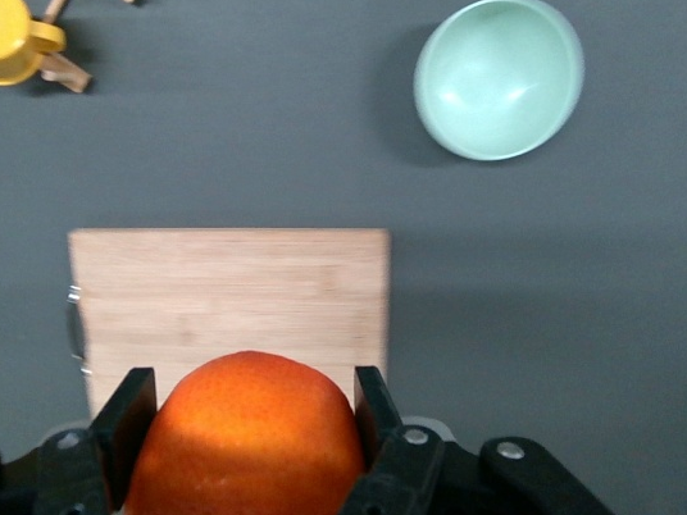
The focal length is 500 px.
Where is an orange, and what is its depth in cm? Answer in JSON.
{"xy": [253, 440], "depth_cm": 11.9}
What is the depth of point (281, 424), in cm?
12.2
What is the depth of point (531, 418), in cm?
55.3
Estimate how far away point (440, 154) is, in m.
0.49
